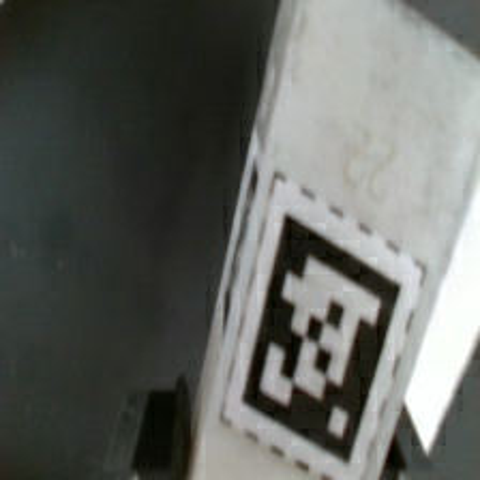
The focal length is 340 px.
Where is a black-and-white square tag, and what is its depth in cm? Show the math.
Position in the image: (328, 309)
Opposite edges: (244, 313), (402, 353)
Span in the image = sqrt((402 - 244)^2 + (353 - 313)^2) = 163 px
True span: about 3.0 cm
Depth = focal length * true span / span in the image = 340 * 3.0 / 163 = 6.3 cm
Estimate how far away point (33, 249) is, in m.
0.121
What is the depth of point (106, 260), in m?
0.124
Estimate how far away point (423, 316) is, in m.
0.062
